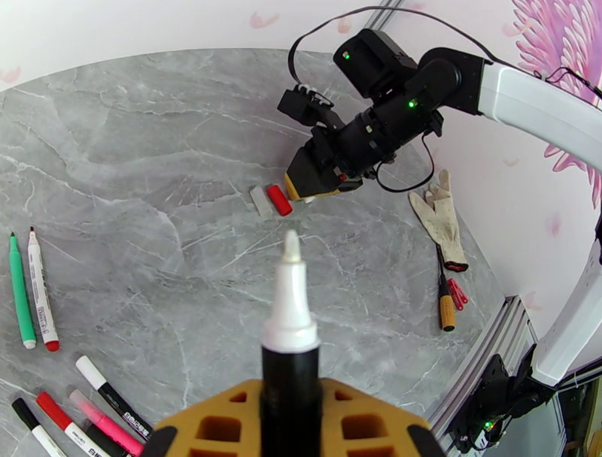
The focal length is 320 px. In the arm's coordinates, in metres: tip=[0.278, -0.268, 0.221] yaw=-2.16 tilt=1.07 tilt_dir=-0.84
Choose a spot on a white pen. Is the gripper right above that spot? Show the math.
White pen: at (36, 268)
Where the gripper would land: (201, 396)
Error right in the image ≈ -0.185 m
Error up in the image ≈ 0.083 m
Image right, in the arm's axes = (cos(yaw), sin(yaw)) = (cos(-2.16), sin(-2.16)) = (-0.556, -0.831)
Image up, in the arm's axes = (-sin(yaw), cos(yaw)) = (0.831, -0.556)
Move = error right × image right + error up × image up = -0.185 × (-0.556, -0.831) + 0.083 × (0.831, -0.556) = (0.172, 0.108) m
New position = tip + move = (0.278, -0.268) + (0.172, 0.108) = (0.450, -0.160) m
Distance to move = √(0.172² + 0.108²) = 0.203 m
Lined up (within 0.02 m)? 0.203 ≥ 0.02, so no
